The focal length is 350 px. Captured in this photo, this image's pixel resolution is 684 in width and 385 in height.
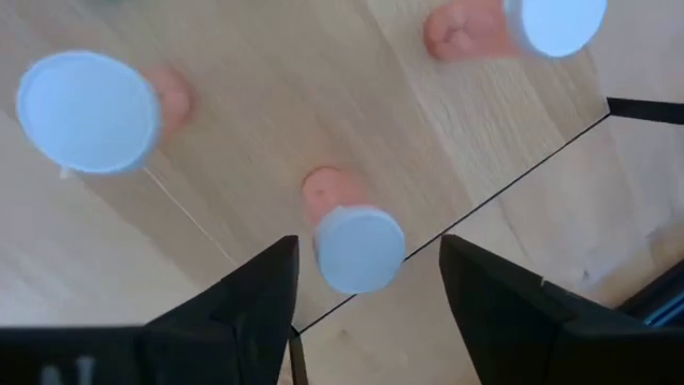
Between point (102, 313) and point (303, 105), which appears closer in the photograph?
point (303, 105)

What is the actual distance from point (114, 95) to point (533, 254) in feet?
0.922

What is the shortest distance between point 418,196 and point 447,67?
63 millimetres

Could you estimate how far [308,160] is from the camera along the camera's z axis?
156 millimetres

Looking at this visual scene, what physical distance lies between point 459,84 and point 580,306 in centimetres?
12.0

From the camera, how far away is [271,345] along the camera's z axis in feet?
0.244

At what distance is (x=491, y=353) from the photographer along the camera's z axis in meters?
0.080

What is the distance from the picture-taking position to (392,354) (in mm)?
264

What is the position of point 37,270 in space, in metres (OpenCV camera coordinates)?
(-0.165, 0.042, 0.185)

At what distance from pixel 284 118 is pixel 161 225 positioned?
102 millimetres

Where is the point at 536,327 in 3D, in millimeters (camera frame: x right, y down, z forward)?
(36, 25, 65)

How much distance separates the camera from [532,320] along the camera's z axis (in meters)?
0.066

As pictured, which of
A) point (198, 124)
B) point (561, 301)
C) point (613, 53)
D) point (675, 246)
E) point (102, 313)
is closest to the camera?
point (561, 301)

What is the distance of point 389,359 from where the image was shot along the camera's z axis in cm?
26.5

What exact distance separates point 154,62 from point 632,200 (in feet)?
1.103

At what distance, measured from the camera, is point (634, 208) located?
0.903 ft

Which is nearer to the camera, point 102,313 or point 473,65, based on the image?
point 473,65

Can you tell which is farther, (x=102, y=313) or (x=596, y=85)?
(x=596, y=85)

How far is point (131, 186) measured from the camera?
0.183m

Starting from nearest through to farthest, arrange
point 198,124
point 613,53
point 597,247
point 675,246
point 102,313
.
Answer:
point 198,124, point 102,313, point 613,53, point 597,247, point 675,246

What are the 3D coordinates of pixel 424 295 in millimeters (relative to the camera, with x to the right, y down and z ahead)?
(60, 75, 253)

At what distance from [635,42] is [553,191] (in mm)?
108

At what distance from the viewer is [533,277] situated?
0.247 ft
